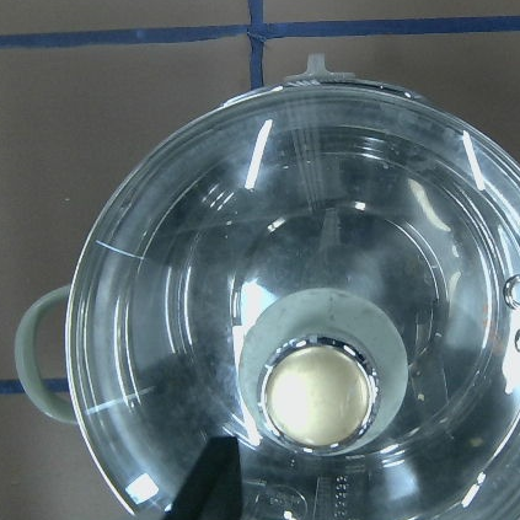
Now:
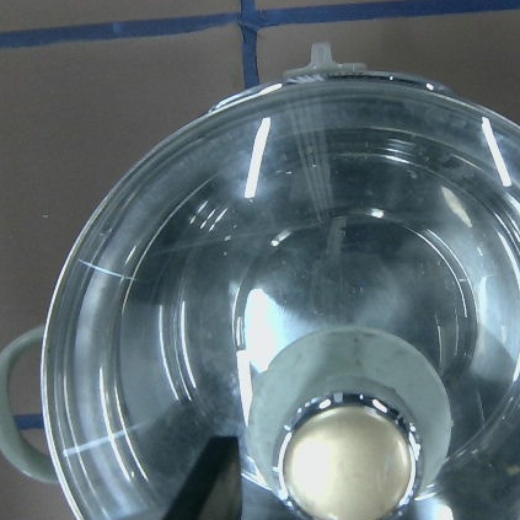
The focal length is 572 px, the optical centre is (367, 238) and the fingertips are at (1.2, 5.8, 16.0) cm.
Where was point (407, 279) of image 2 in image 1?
[387, 266]
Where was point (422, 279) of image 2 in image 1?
[400, 267]
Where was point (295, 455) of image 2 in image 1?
[275, 386]
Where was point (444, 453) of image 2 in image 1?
[401, 397]
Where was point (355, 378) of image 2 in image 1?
[329, 327]
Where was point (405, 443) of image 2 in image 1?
[365, 379]
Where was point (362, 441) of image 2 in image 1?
[329, 375]
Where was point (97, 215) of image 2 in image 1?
[120, 190]
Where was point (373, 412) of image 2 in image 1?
[342, 353]
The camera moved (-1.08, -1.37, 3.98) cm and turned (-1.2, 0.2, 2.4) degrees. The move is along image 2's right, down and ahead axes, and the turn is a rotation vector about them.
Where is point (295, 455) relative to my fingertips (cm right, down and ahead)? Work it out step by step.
Same point in image 1: (275, 386)
Lens distortion: small
With the camera's turn undone = (275, 386) rotated by (1.2, -0.2, -2.4) degrees = (279, 377)
Disparity in y = 377 − 455 = -78 px
Pixels from centre = 377 − 238 = 139 px
Depth = (focal length × move down − pixels from centre × move ahead) ÷ disparity = (572 × (-1.37) − 139 × 3.98) ÷ (-78) = (-783.64 − 553.22) ÷ (-78) = -1336.86 ÷ (-78) = 17.1 cm
Right of the camera = (x − centre x) × depth ÷ focal length = (295 − 367) × 17.1 ÷ 572 = -2.2 cm
Down from the camera = (y − centre y) × depth ÷ focal length = (455 − 238) × 17.1 ÷ 572 = 6.5 cm
From the fingertips = (right, down, depth) − fingertips = (-2.2, 6.5, 17.1) − (1.2, 5.8, 16.0) = (-3.4, 0.7, 1.1) cm
Between the fingers? maybe
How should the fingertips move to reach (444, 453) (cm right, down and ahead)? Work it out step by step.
Same point in image 1: (401, 397)
Lens distortion: small
With the camera's turn undone = (401, 397) rotated by (1.2, -0.2, -2.4) degrees = (405, 383)
Disparity in y = 383 − 453 = -70 px
Pixels from centre = 383 − 238 = 145 px
Depth = (focal length × move down − pixels from centre × move ahead) ÷ disparity = (572 × (-1.37) − 145 × 3.98) ÷ (-70) = (-783.64 − 577.1) ÷ (-70) = -1360.74 ÷ (-70) = 19.4 cm
Right of the camera = (x − centre x) × depth ÷ focal length = (444 − 367) × 19.4 ÷ 572 = 2.6 cm
Down from the camera = (y − centre y) × depth ÷ focal length = (453 − 238) × 19.4 ÷ 572 = 7.3 cm
From the fingertips = (right, down, depth) − fingertips = (2.6, 7.3, 19.4) − (1.2, 5.8, 16.0) = (1.4, 1.5, 3.4) cm
Between the fingers? no
